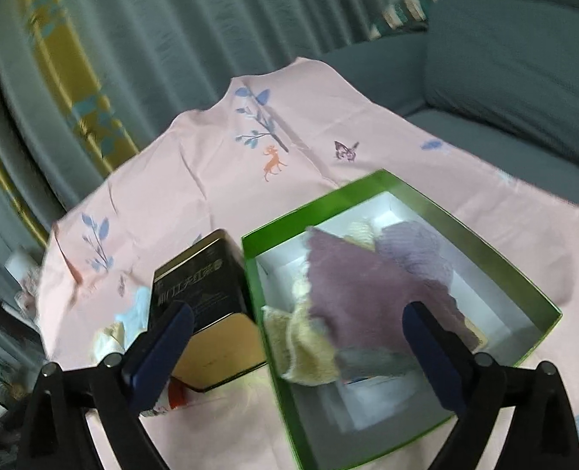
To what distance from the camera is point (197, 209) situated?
60.6 centimetres

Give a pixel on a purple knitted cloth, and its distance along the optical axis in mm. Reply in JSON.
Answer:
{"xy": [355, 289], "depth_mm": 178}

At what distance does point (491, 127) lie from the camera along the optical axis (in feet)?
1.436

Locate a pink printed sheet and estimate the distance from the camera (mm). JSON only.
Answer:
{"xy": [222, 181], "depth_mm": 608}

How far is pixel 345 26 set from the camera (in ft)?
2.993

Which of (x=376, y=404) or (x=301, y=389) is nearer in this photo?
(x=376, y=404)

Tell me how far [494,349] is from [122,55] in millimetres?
1306

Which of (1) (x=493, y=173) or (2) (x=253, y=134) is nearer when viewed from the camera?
(1) (x=493, y=173)

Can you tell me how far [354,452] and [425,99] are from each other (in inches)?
31.62

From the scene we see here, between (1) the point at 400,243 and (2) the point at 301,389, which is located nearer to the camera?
(2) the point at 301,389

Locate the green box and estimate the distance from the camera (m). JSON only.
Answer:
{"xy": [506, 267], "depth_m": 0.156}

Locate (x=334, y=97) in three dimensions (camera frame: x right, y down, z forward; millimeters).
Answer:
(104, -326, 561)

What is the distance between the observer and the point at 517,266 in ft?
0.712

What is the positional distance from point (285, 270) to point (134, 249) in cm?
48.9

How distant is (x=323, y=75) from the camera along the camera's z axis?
0.582m

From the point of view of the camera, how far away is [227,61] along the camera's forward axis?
2.951 ft

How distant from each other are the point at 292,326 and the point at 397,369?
82mm

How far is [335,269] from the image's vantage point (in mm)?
194

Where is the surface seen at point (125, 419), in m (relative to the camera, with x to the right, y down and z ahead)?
(-0.040, 0.045, 0.043)

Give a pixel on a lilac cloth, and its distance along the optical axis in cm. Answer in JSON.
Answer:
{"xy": [420, 250], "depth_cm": 24.6}

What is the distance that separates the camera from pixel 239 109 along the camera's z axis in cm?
59.6

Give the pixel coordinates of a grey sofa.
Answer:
[536, 78]
